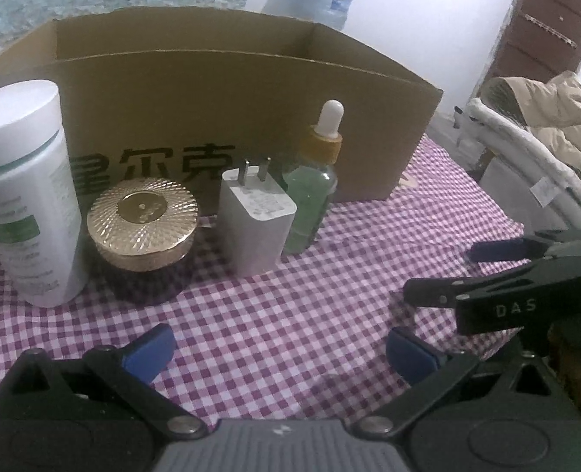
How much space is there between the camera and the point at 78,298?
145 mm

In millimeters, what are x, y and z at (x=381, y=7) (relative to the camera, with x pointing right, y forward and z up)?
(525, 1457, 1301)

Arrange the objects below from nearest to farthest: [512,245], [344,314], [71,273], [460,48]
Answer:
[71,273]
[344,314]
[512,245]
[460,48]

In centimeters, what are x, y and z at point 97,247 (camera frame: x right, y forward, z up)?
(-8.9, 13.2, -0.4)

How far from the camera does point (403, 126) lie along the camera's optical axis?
0.224 m

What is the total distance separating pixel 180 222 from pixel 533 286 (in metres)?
0.170

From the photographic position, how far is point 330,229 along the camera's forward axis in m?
0.237

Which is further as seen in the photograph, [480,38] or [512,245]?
[480,38]

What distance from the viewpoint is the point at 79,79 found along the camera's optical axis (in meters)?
0.113

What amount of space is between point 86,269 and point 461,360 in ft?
0.577

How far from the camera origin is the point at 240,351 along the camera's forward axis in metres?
0.153

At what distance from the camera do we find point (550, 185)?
0.512 metres

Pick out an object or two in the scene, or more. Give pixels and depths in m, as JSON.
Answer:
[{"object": "purple-checked cloth", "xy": [277, 305], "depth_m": 0.179}, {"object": "open cardboard box", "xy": [208, 104], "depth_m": 0.154}]

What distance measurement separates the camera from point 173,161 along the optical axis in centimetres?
17.2

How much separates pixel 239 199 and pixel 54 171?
0.296 ft

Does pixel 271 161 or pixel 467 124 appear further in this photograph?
pixel 467 124

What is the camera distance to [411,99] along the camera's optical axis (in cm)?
20.7

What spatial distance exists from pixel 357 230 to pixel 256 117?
0.118 m
